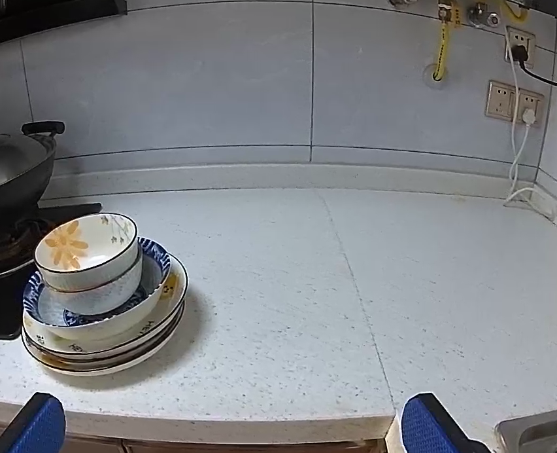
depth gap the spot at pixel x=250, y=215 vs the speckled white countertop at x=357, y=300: 21 centimeters
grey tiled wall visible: Yes
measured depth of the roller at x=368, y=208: Not in the image
